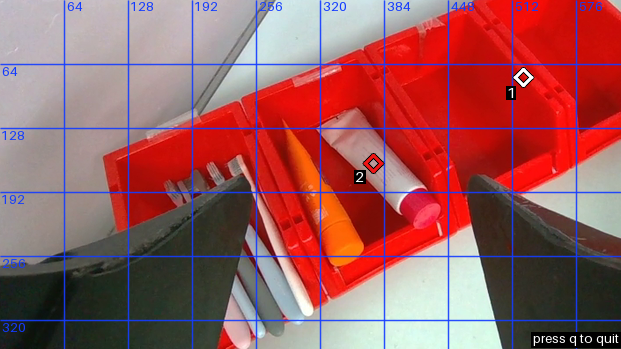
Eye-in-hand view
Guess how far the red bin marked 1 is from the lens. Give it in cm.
33.4

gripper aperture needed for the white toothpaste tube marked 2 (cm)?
3.4

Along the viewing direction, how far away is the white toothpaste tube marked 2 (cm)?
33.0

